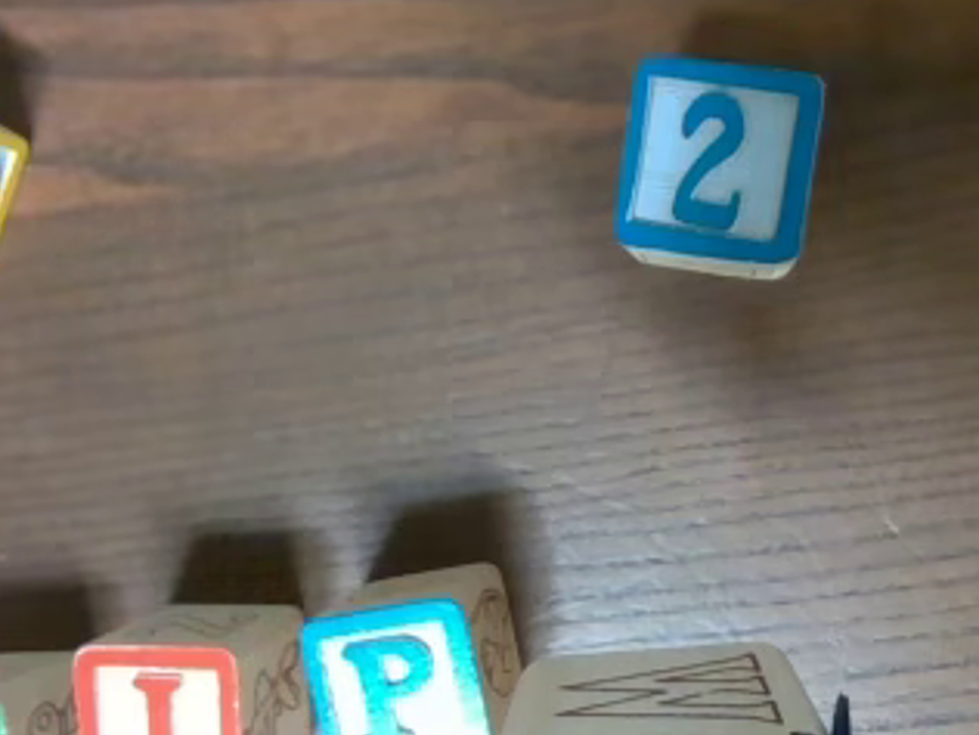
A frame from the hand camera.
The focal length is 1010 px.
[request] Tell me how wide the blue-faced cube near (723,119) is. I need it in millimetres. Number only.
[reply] 29
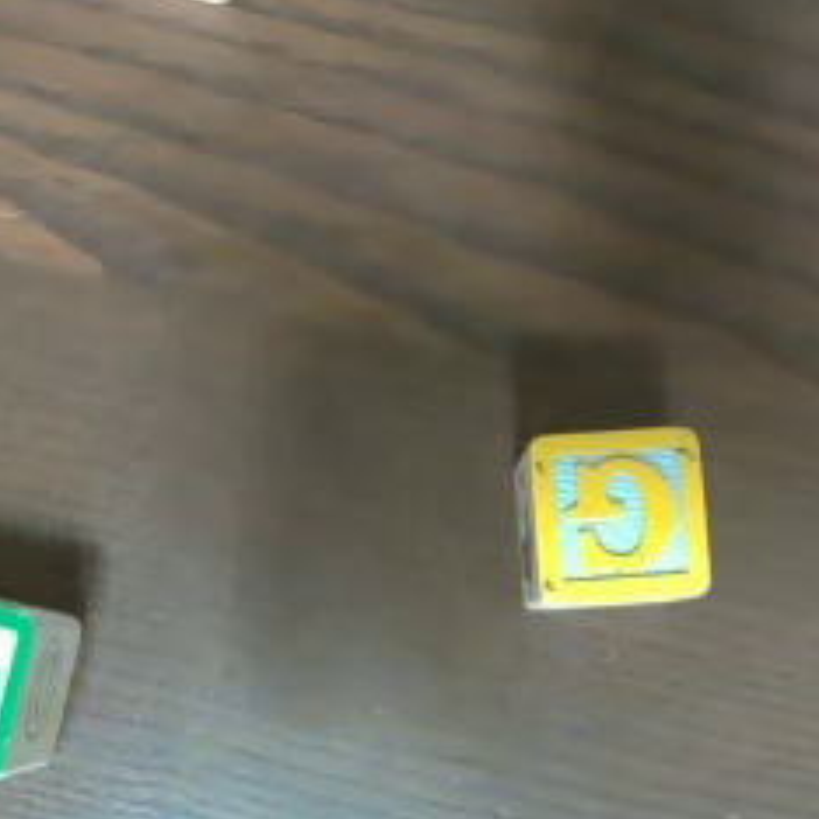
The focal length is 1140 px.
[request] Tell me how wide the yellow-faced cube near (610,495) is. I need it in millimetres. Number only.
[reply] 32
